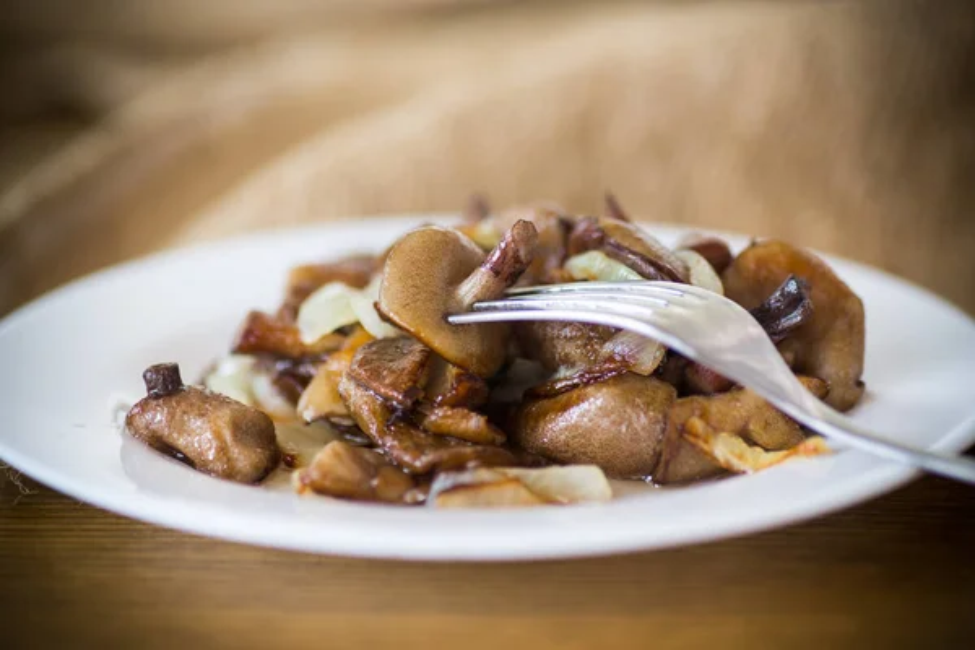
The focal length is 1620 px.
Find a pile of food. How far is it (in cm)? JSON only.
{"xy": [502, 372], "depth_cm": 39.1}
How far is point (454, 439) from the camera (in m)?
0.355
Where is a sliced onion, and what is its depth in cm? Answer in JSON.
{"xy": [520, 486], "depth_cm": 32.9}
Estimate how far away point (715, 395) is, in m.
0.358
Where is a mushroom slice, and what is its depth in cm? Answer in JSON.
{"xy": [413, 437], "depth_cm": 35.4}
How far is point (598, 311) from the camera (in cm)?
34.7
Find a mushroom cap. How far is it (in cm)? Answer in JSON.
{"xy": [600, 424], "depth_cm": 35.2}
